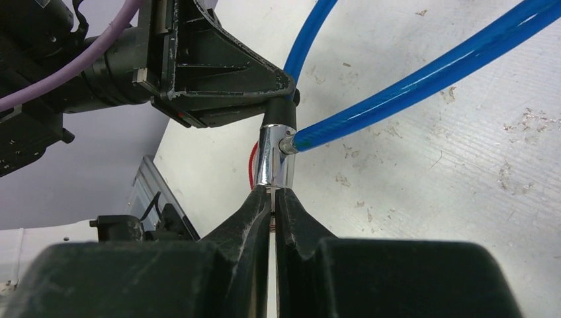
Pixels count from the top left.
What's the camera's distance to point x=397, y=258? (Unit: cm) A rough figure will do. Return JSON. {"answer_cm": 3}
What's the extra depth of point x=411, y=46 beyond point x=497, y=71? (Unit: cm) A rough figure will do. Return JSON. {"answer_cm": 6}
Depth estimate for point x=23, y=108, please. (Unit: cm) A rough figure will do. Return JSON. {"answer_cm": 21}
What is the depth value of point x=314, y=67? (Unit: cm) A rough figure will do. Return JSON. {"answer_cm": 38}
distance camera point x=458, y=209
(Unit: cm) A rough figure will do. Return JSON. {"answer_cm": 24}
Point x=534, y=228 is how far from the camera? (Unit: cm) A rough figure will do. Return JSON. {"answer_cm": 21}
